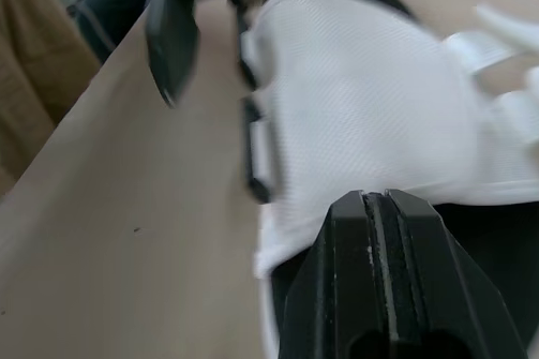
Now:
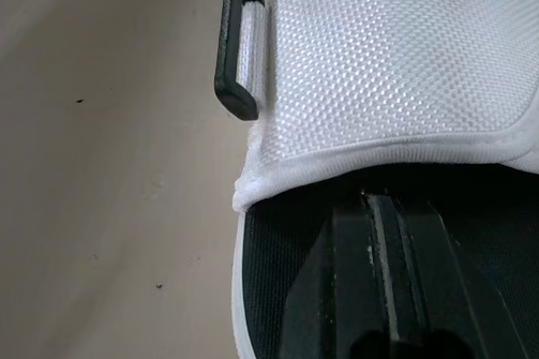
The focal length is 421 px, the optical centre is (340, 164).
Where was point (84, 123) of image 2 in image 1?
[145, 242]
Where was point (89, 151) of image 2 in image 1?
[153, 263]
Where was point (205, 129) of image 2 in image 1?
[241, 229]
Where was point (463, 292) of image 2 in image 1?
on the gripper
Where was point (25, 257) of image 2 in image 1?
[116, 355]
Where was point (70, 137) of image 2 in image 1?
[136, 255]
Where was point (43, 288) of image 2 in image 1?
out of view
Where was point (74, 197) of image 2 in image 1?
[147, 301]
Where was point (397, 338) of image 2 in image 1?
on the gripper
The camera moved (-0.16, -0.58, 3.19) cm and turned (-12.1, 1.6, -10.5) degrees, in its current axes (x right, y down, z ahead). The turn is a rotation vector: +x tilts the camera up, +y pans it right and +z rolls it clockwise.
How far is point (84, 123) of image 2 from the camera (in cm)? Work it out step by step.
Same point in image 1: (145, 242)
Lens distortion: small
Without the rotation = (145, 242) rotated by (12.1, -1.6, 10.5) degrees = (129, 115)
Disparity in x = 129 - 84 = 45 px
Pixels from centre = 129 - 340 = -211 px
Depth = (focal length · move right - pixels from centre · move ahead) / disparity = (421 · (-0.16) - (-211) · 3.19) / 45 = (-67.36 - (-673.09)) / 45 = 605.73 / 45 = 13.5 cm
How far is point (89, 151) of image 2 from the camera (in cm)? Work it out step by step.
Same point in image 1: (153, 263)
Lens distortion: small
Without the rotation = (153, 263) rotated by (12.1, -1.6, 10.5) degrees = (136, 137)
Disparity in x = 136 - 89 = 47 px
Pixels from centre = 136 - 340 = -204 px
Depth = (focal length · move right - pixels from centre · move ahead) / disparity = (421 · (-0.16) - (-204) · 3.19) / 47 = (-67.36 - (-650.76)) / 47 = 583.4 / 47 = 12.4 cm
